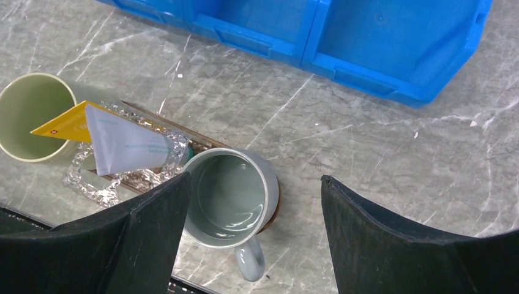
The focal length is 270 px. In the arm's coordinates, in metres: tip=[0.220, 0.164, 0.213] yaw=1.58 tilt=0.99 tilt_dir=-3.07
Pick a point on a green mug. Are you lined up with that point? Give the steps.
Green mug: at (40, 95)
Spot straight below the gripper: (269, 178)
Gap right in the image ≈ -0.254 m
Gap up in the image ≈ 0.090 m
Image right, in the arm's axes = (cos(yaw), sin(yaw)) = (cos(1.58), sin(1.58)) = (-0.009, 1.000)
Image up, in the arm's axes = (-sin(yaw), cos(yaw)) = (-1.000, -0.009)
Move = gap right * image right + gap up * image up = -0.254 * (-0.009, 1.000) + 0.090 * (-1.000, -0.009) = (-0.088, -0.255) m
New position = tip + move = (0.220, 0.164) + (-0.088, -0.255) = (0.132, -0.091) m
Length of the move = sqrt((-0.088)^2 + (-0.255)^2) = 0.270 m
Lined up (within 0.02 m)? 0.270 >= 0.02, so no
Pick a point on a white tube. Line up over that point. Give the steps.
White tube: at (130, 147)
Spot straight below the gripper: (269, 178)
Gap right in the image ≈ -0.104 m
Gap up in the image ≈ 0.024 m
Image right, in the arm's axes = (cos(yaw), sin(yaw)) = (cos(1.58), sin(1.58)) = (-0.009, 1.000)
Image up, in the arm's axes = (-sin(yaw), cos(yaw)) = (-1.000, -0.009)
Move = gap right * image right + gap up * image up = -0.104 * (-0.009, 1.000) + 0.024 * (-1.000, -0.009) = (-0.023, -0.104) m
New position = tip + move = (0.220, 0.164) + (-0.023, -0.104) = (0.197, 0.060) m
Length of the move = sqrt((-0.023)^2 + (-0.104)^2) = 0.107 m
Lined up already (within 0.02 m)? 0.107 >= 0.02, so no
